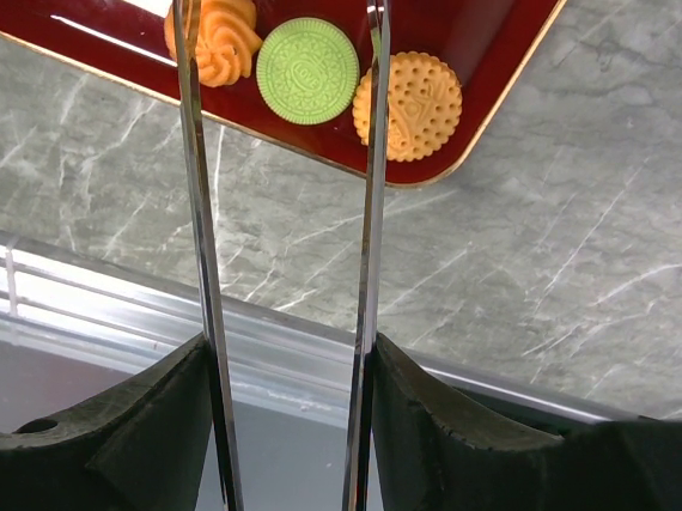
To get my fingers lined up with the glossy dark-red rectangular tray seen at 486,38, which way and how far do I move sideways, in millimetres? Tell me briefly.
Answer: Should be 80 millimetres right.
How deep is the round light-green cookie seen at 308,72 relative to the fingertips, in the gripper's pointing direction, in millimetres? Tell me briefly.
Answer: 119 millimetres in the pointing direction.
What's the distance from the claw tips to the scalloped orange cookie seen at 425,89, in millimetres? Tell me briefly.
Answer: About 128 millimetres straight-line.
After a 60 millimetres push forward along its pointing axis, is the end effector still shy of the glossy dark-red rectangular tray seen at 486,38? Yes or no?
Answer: Yes
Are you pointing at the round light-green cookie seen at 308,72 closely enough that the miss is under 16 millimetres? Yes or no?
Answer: No
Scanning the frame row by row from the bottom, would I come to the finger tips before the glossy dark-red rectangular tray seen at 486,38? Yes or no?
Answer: Yes.
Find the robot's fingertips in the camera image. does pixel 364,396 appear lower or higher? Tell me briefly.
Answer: Pixel 364,396 is lower in the camera image.
